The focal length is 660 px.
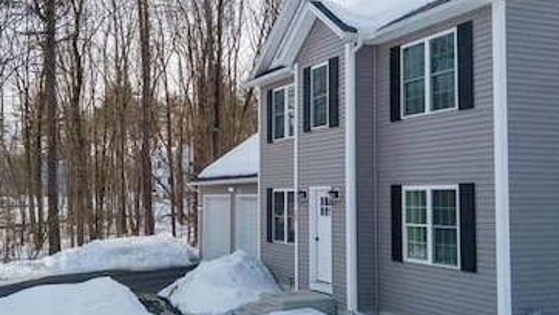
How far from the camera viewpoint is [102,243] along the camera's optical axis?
70.0ft

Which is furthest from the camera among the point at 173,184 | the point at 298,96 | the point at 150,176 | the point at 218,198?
the point at 173,184

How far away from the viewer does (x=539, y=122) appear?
346 inches

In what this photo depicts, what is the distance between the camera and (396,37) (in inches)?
420

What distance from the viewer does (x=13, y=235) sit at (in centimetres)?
2735

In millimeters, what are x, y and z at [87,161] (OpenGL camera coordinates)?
(-8482, -172, -28535)

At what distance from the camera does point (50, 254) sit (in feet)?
74.6

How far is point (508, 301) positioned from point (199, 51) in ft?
72.4

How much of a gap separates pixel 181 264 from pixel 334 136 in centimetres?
1040

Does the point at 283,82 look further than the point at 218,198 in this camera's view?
No

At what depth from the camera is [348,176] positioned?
438 inches

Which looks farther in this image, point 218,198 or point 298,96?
point 218,198

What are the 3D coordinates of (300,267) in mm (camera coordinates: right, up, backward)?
(408, -2198, -13053)

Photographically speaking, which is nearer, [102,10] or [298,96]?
[298,96]

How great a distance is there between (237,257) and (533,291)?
7.85 meters

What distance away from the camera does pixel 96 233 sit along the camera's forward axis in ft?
90.9

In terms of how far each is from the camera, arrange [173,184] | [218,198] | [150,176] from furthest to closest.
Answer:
[173,184] > [150,176] > [218,198]

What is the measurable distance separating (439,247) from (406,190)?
115cm

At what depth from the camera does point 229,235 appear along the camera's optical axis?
59.0 feet

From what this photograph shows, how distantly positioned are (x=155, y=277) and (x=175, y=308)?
4845 millimetres

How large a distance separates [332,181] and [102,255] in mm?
11206

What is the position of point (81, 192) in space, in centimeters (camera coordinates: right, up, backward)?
(-802, -140, -2610)

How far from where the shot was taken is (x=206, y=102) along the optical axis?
27.9 m
